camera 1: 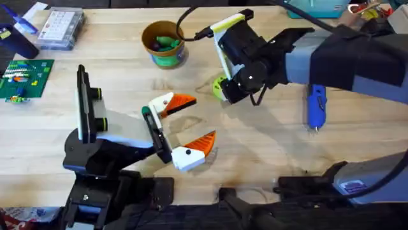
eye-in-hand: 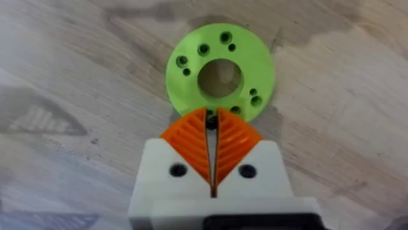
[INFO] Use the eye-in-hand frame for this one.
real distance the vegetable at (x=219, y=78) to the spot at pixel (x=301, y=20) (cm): 8.4
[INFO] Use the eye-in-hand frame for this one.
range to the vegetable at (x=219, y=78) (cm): 21.0
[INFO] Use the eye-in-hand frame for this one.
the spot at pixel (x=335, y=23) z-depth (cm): 19.9
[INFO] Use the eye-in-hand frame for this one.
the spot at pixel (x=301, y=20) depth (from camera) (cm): 19.7
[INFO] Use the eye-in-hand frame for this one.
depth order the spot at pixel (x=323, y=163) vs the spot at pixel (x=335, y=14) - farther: spot at pixel (x=323, y=163)
